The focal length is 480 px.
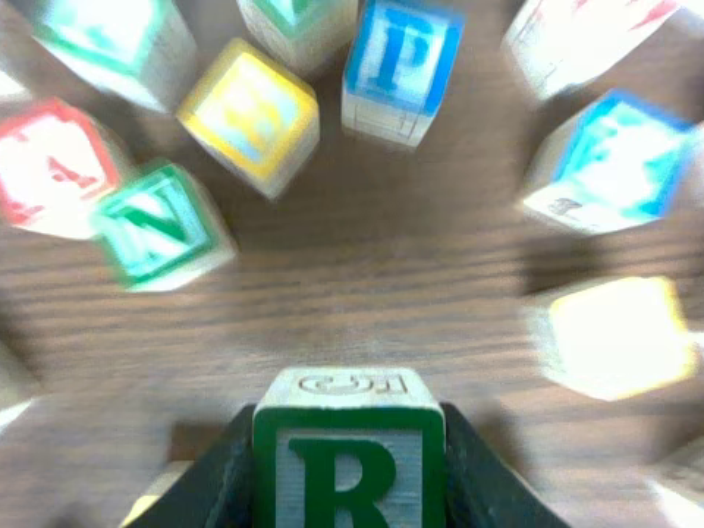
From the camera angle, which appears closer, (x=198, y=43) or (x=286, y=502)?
(x=286, y=502)

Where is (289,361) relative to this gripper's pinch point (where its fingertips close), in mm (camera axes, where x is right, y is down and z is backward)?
(-19, 1, -76)

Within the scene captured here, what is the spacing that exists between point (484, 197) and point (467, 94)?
0.039 m

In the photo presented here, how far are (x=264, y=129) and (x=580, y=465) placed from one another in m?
0.161

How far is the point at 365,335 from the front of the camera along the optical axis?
17.3 cm

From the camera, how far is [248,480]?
0.241 feet

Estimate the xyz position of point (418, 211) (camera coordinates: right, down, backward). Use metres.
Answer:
(0.024, -0.019, -0.177)

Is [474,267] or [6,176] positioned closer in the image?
[6,176]

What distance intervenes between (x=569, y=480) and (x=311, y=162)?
150 mm

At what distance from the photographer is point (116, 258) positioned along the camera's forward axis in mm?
139

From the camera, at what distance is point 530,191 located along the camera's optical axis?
0.170m

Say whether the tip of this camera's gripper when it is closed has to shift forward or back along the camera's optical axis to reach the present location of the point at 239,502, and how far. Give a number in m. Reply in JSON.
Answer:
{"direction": "back", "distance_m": 0.024}

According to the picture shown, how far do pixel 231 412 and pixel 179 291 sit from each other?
0.156ft

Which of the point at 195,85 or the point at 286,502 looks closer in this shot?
the point at 286,502

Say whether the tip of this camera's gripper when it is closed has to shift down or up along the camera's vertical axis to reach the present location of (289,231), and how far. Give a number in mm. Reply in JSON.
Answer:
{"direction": "up", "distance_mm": 46}

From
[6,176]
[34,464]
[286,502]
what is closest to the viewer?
[286,502]

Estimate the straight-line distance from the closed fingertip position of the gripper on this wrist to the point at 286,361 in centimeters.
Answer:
7.9

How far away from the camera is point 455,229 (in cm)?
17.7

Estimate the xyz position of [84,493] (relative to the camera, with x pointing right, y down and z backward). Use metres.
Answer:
(-0.095, 0.082, -0.165)

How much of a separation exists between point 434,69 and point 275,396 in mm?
114

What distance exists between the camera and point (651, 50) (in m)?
0.184

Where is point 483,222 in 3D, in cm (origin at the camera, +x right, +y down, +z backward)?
(4.8, -1.5, -17.8)

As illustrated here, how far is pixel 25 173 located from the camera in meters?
0.140

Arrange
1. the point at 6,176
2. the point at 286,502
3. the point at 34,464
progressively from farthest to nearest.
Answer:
1. the point at 34,464
2. the point at 6,176
3. the point at 286,502

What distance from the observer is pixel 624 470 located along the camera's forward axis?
175 millimetres

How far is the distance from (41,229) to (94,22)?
6.6 centimetres

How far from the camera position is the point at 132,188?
0.464 feet
